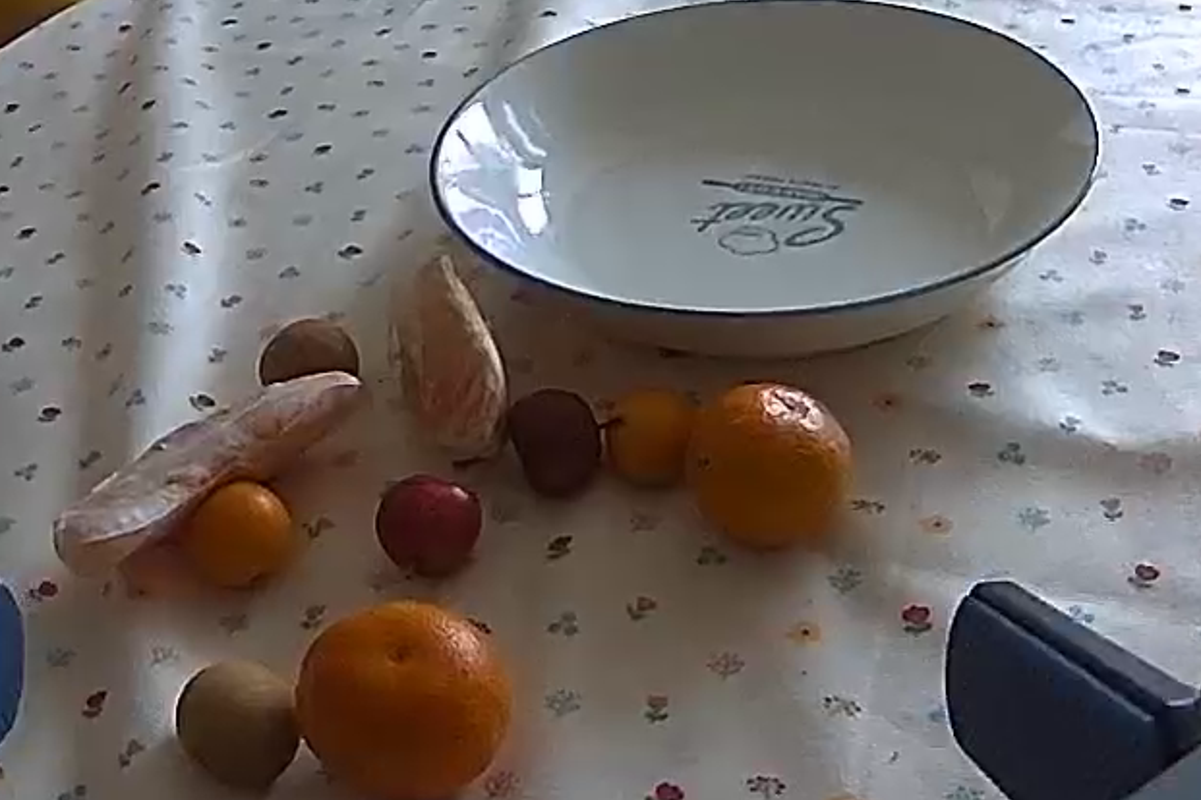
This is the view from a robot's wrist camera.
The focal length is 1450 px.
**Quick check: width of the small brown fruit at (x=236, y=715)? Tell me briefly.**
I'd say 0.027 m.

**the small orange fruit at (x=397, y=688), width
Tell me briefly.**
It's about 0.043 m across.

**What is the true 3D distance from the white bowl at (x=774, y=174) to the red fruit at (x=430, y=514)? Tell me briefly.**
About 0.196 m apart.

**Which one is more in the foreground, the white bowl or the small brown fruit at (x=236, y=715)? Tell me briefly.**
The small brown fruit is closer to the camera.

